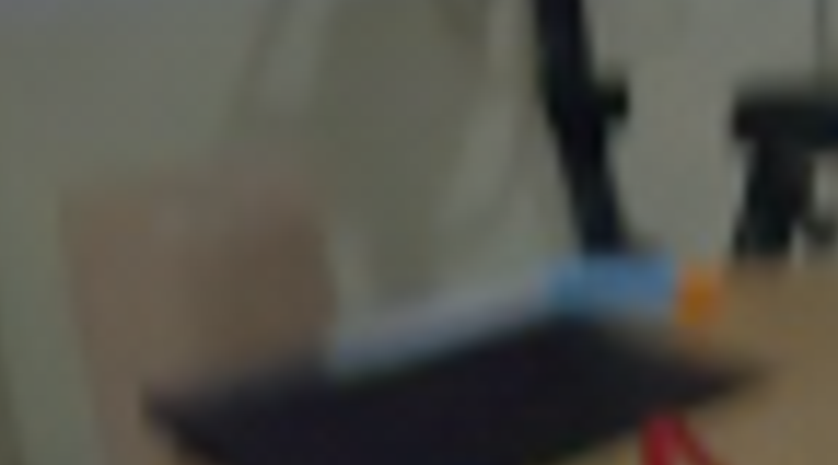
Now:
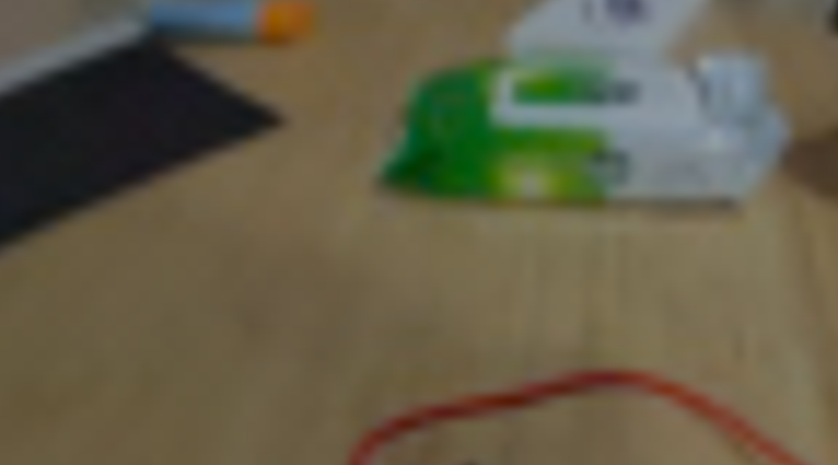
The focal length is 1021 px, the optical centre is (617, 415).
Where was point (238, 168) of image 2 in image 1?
[767, 412]
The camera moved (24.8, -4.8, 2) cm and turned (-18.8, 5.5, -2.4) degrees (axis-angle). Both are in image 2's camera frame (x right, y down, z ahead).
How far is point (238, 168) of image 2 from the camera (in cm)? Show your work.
In image 1: (767, 412)
Lens distortion: too large to triangulate
Depth ≈ 53.4 cm
